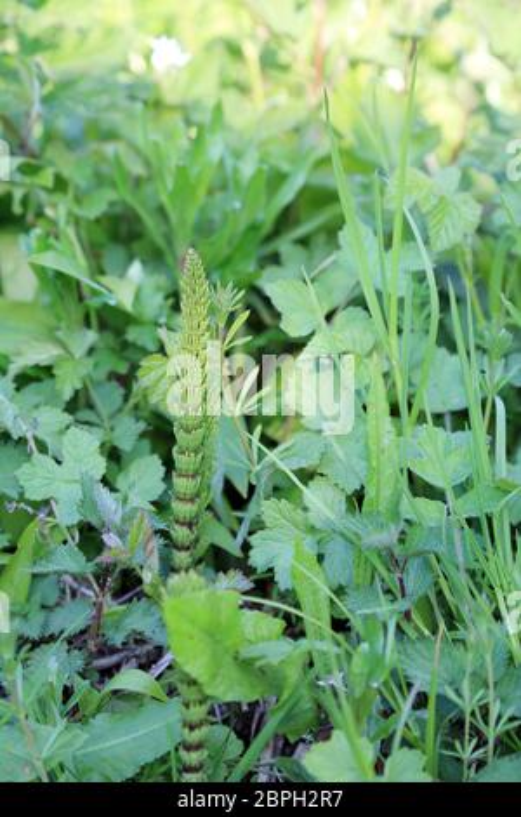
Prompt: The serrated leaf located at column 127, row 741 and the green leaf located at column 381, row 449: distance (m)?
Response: about 0.224 m

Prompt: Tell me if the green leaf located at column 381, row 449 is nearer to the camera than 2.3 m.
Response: yes

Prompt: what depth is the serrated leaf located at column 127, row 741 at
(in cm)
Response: about 100.8 cm

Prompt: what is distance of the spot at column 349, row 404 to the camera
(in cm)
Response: about 114.1 cm

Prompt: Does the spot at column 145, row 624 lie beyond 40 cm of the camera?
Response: yes

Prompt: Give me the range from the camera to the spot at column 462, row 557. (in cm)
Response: about 104.6 cm

